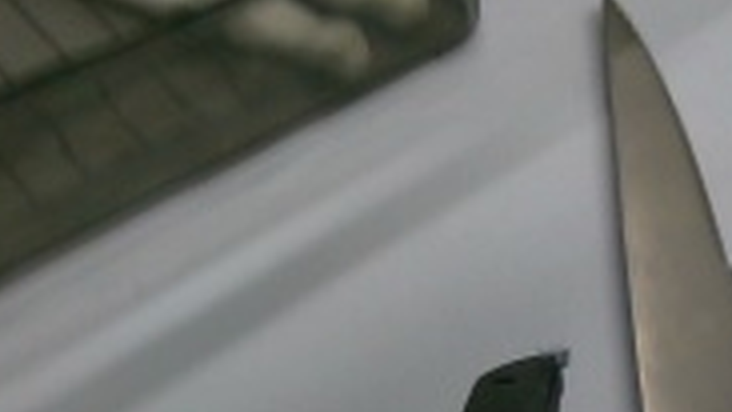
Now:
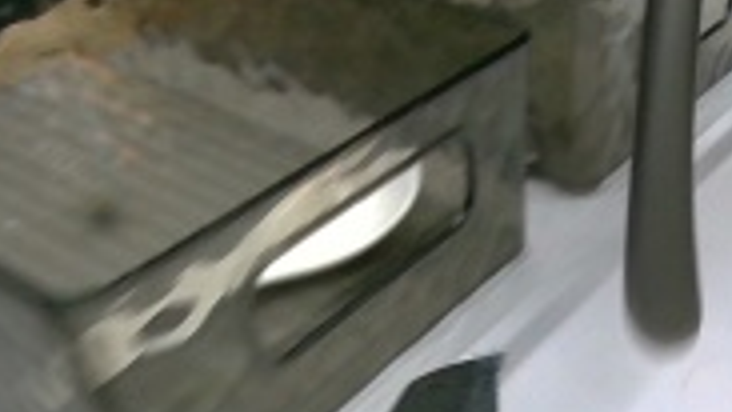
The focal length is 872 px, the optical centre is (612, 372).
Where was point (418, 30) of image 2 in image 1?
out of view
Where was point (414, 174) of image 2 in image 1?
out of view
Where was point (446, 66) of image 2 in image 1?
out of view
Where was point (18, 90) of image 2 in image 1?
out of view
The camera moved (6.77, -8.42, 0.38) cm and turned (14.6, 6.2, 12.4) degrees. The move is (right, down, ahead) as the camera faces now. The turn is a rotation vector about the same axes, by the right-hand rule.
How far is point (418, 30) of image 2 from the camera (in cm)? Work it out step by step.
In image 1: out of view, so can't triangulate
Depth by eye ≈ 27.4 cm
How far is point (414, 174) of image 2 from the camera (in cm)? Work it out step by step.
In image 1: out of view, so can't triangulate
Depth by eye ≈ 28.4 cm
